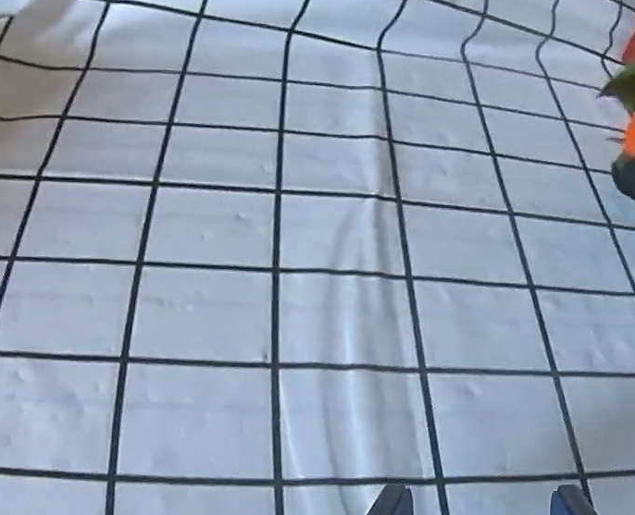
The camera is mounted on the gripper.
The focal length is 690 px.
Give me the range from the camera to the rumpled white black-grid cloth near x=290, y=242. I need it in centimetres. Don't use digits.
Twenty-five centimetres
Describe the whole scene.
A pale cloth with dark crossing lines fills nearly the whole view, with some creases and wavy folds, especially toward the top. Part of a colourful orange, red and green item shows at the right edge. Two dark gripper tips poke in at the bottom.
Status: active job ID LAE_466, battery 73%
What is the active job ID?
The active job ID is LAE_466.
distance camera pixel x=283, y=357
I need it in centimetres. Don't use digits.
Twenty-one centimetres
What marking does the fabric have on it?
A grid of dark lines
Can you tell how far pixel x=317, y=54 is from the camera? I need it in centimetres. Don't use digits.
Thirty-four centimetres
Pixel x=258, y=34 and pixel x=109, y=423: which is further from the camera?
Pixel x=258, y=34
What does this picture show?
It shows a white cloth with a black grid pattern spread over a surface, with a bit of something orange, red and green at the right edge.
